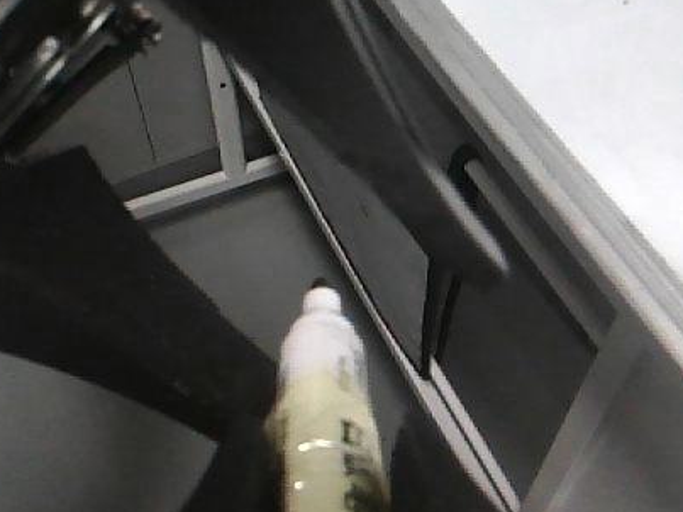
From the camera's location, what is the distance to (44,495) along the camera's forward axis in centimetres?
112.6

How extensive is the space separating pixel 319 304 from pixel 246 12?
0.208 ft

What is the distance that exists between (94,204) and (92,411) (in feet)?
3.706

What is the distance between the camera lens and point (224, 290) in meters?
1.321

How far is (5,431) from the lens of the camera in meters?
1.186

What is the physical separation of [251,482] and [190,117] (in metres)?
1.188

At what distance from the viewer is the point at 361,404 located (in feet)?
0.427

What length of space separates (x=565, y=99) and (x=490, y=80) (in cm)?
3.6

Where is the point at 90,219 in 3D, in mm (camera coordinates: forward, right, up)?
(137, -42, 6)

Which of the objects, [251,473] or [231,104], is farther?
[231,104]

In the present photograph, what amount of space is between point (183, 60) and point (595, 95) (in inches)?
35.66

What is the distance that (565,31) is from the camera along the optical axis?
0.340m

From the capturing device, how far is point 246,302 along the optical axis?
1298mm

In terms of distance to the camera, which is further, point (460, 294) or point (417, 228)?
point (460, 294)

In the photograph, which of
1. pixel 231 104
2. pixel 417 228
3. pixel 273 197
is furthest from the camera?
pixel 273 197

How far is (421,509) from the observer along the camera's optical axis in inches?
3.48

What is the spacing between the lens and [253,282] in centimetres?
130.9

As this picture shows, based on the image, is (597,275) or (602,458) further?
(602,458)

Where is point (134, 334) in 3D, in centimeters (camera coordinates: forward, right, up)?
(12.4, -3.1, -1.2)

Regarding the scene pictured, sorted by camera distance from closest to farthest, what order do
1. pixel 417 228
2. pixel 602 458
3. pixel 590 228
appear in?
pixel 417 228
pixel 590 228
pixel 602 458

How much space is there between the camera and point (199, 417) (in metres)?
0.130

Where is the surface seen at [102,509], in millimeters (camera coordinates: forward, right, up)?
(1112, -320, -339)

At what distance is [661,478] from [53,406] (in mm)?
985
